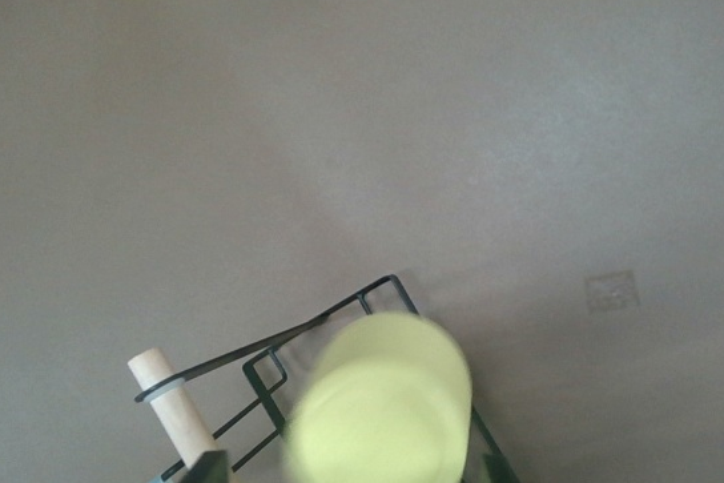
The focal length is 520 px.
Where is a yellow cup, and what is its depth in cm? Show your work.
Pixel: (378, 426)
Edges: (306, 390), (462, 468)
Apparent span = sqrt((462 - 306)**2 + (468 - 390)**2) = 174 px
Real span ~ 6.4 cm
Depth = focal length * real span / apparent span = 520 * 6.4 / 174 = 19.1 cm
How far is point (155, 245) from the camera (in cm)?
39.1
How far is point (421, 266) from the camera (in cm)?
34.5
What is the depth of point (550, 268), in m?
0.326
